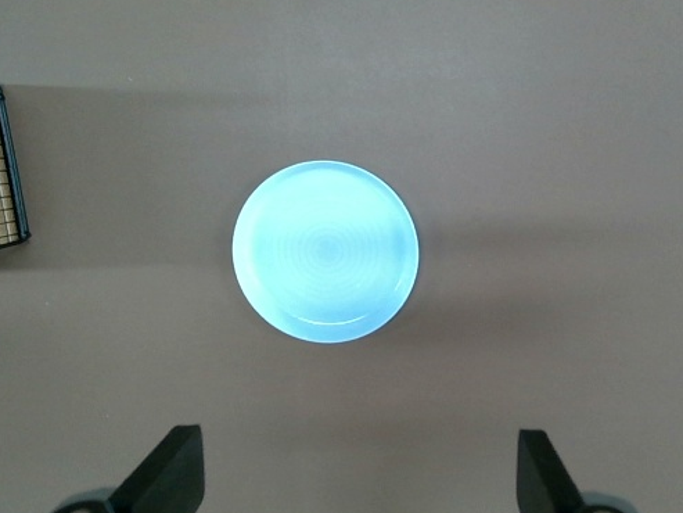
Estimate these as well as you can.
**Question:** Are the gripper fingertips closer than 50 centimeters to the plate at column 326, row 250? True or false?
**Answer:** true

